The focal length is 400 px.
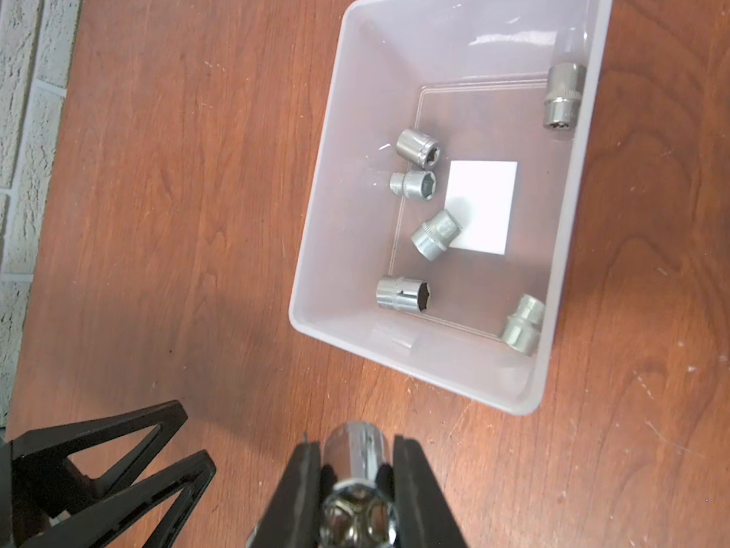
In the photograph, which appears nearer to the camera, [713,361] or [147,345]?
[713,361]

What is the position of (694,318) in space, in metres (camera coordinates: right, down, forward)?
(0.135, 0.016, 0.166)

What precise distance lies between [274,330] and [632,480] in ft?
0.723

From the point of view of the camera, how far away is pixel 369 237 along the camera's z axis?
22.1 cm

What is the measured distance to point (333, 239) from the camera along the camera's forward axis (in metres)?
0.198

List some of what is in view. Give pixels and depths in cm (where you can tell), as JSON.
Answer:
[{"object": "storage box", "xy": [426, 376]}, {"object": "socket", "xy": [356, 507], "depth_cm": 7.6}, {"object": "white square", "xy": [481, 204], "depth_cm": 21.1}]

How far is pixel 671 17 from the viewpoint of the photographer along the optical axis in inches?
6.77

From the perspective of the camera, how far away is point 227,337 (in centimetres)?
32.5

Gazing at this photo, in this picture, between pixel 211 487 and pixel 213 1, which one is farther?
pixel 213 1

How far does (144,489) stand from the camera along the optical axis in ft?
0.682

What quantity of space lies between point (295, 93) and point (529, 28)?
0.617 feet

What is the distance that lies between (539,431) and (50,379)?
0.557m

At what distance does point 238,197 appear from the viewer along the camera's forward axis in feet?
1.081

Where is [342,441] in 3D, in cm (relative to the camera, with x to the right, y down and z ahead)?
(-0.5, 3.5, 9.3)

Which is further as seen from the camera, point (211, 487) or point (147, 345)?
point (147, 345)

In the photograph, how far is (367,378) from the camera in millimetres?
248

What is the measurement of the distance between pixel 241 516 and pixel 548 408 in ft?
0.758

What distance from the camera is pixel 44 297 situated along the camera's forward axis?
0.523 m
